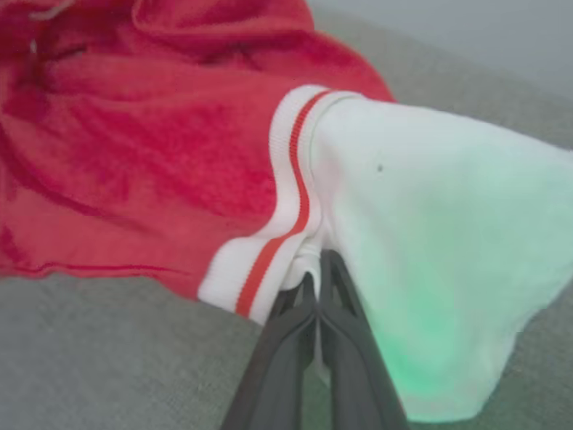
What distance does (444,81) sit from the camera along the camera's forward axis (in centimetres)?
21.7

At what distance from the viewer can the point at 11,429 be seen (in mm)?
164

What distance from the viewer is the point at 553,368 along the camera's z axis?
143 millimetres

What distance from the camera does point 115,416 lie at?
0.159 meters

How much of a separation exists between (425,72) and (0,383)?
28.2 centimetres

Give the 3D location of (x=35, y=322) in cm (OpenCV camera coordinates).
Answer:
(-12.0, 5.1, 18.1)

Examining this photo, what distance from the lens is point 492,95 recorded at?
8.24 inches

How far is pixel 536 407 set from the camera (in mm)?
138

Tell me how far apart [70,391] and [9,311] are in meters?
0.054

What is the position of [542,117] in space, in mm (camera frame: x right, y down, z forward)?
(153, -58, 199)

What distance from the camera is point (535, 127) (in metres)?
0.196

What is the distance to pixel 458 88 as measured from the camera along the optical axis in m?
0.214

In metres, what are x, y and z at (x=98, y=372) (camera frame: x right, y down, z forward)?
(-0.083, 0.070, 0.167)

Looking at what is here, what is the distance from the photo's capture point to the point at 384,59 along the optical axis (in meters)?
0.229
